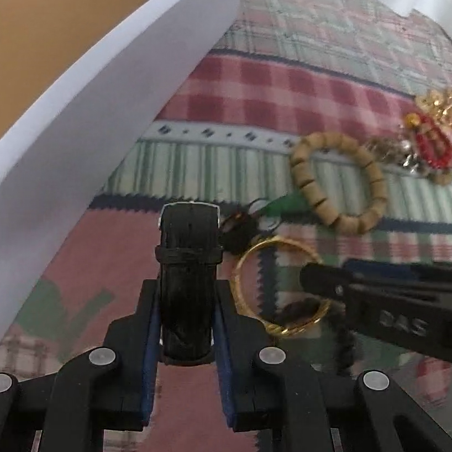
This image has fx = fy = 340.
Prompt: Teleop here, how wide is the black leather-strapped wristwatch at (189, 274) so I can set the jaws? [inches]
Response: 0.7 inches

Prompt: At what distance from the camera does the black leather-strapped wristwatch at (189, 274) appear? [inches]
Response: 3.9 inches

